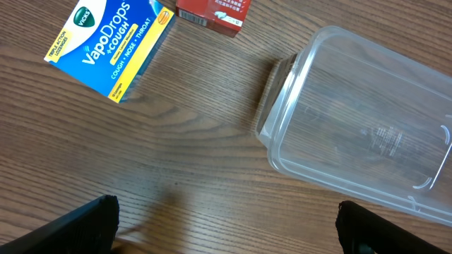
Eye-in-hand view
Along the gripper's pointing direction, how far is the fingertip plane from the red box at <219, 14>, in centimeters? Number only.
19.7

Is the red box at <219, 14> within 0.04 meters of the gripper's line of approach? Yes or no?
No.

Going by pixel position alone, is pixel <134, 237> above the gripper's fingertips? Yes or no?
No.

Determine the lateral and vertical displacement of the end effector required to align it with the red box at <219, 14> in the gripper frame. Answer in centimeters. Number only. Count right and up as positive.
(-0.8, 7.4)

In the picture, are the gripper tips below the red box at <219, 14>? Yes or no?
Yes.

